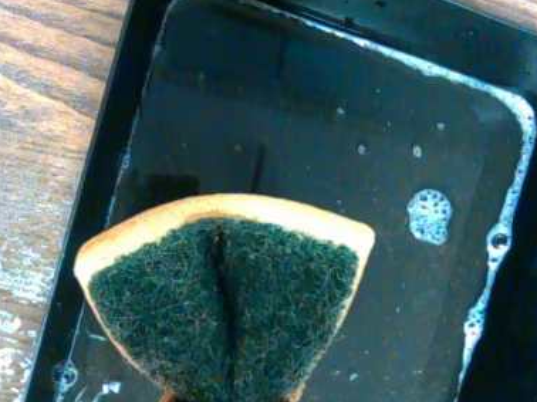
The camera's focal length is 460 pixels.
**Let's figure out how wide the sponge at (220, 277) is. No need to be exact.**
approx. 45 millimeters

